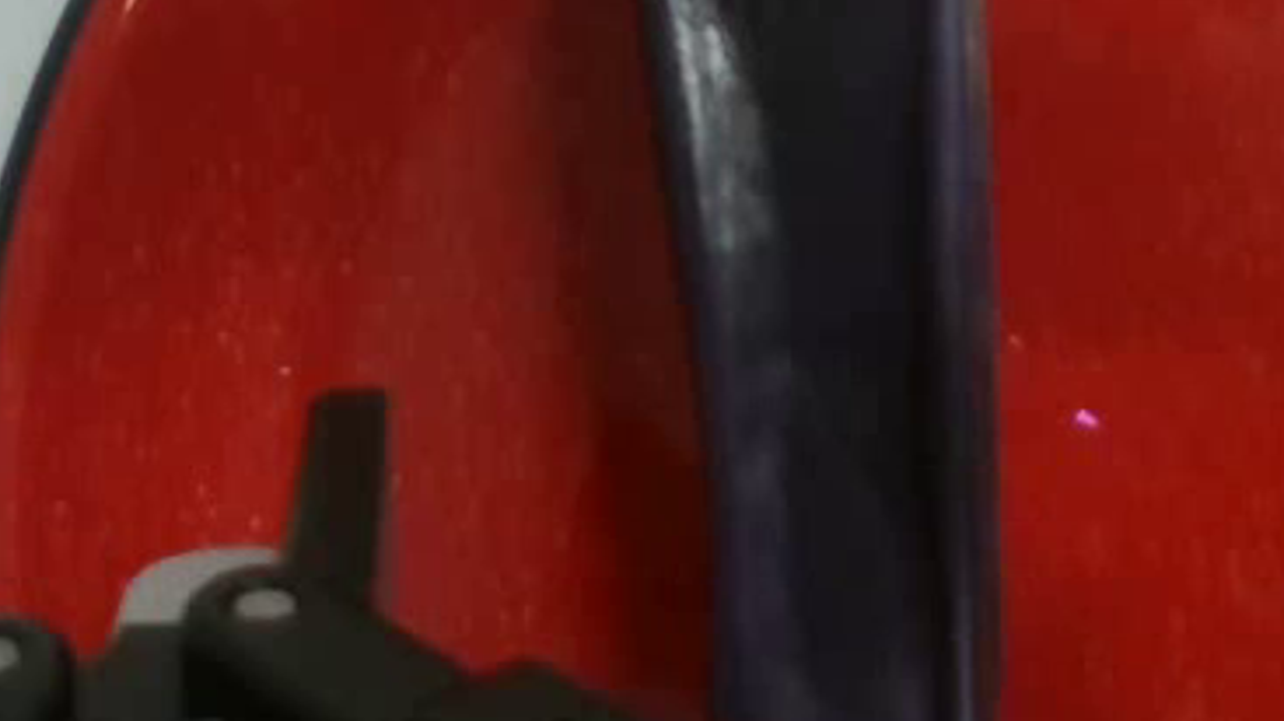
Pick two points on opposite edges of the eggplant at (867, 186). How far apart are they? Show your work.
Real size ~ 3.2 cm
Edges: (673, 201), (987, 177)
Size in pixels = sqrt((987 - 673)**2 + (201 - 177)**2) = 315 px
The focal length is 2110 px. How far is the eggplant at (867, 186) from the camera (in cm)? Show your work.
Depth = focal length * real size / size in pixels = 2110 * 3.2 / 315 = 21.4 cm
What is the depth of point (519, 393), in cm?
24.5
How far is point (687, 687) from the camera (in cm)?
23.7
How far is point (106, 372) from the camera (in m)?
0.240
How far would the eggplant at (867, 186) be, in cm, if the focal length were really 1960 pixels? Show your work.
Depth = focal length * real size / size in pixels = 1960 * 3.2 / 315 = 19.9 cm
